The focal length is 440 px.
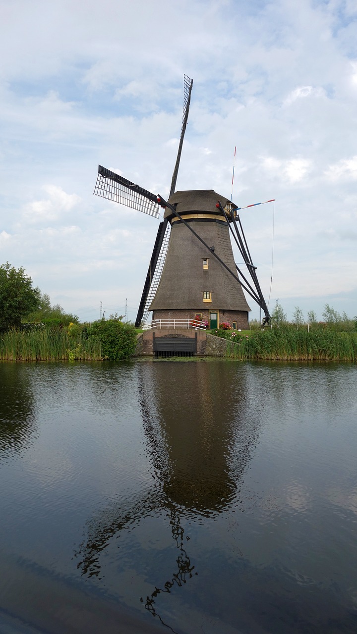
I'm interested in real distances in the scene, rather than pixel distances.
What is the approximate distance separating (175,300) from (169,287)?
39.1 inches

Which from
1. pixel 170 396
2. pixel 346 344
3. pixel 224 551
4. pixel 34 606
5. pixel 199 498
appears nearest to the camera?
pixel 34 606

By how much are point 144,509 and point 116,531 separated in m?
0.48

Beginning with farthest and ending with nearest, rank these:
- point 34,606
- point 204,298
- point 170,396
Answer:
point 204,298 > point 170,396 > point 34,606

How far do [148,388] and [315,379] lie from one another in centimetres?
542

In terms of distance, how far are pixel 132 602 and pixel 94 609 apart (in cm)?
25

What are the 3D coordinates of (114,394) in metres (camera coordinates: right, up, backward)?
(-1.61, -1.96, -11.13)

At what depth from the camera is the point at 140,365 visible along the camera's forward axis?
727 inches

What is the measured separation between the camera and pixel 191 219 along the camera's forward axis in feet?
85.8

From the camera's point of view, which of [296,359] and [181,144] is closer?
[296,359]

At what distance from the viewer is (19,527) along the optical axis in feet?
13.2

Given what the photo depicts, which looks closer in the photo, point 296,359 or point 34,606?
point 34,606

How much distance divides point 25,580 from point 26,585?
60mm

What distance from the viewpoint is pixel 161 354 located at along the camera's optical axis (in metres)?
23.5

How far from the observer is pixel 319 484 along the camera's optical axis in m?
5.04

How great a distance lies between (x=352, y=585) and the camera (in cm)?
317

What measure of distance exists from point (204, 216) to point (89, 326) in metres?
9.48

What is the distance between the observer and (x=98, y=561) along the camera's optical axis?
3461 millimetres

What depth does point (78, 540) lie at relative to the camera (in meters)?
3.77

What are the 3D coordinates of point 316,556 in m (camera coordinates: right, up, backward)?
(1.10, -1.91, -3.52)

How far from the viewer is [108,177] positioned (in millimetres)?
23172

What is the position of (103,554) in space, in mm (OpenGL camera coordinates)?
(-601, -1918, -3553)

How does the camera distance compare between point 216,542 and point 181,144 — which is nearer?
point 216,542
